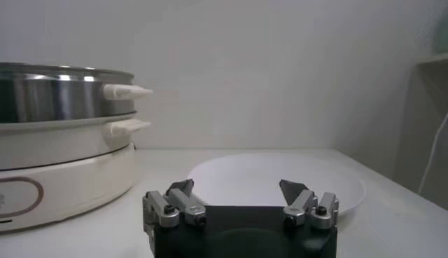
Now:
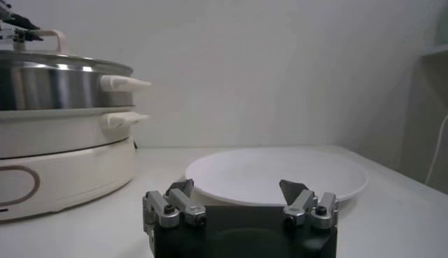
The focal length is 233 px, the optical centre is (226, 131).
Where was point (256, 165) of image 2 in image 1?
[256, 170]
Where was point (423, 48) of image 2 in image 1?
[422, 55]
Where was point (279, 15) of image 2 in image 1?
[280, 18]
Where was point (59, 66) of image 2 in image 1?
[60, 77]
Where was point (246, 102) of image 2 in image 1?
[246, 104]
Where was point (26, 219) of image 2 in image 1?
[28, 229]
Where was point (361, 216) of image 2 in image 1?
[360, 229]
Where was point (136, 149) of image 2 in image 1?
[136, 151]
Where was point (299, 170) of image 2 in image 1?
[299, 177]
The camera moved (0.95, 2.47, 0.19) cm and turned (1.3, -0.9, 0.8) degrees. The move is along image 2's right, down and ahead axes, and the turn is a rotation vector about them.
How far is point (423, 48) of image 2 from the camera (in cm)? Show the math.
In image 1: (422, 55)
Lens distortion: small
Corrected for the turn = (422, 55) rotated by (-1.3, 0.9, -0.8) degrees = (426, 57)
Shift in y = 57 - 48 = 9 px, too small to triangulate
Estimated depth ≈ 68.6 cm
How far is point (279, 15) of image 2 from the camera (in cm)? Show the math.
In image 1: (280, 18)
Lens distortion: small
Corrected for the turn = (280, 18) rotated by (-1.3, 0.9, -0.8) degrees = (282, 23)
Shift in y = 23 - 15 = 8 px, too small to triangulate
Estimated depth ≈ 68.9 cm
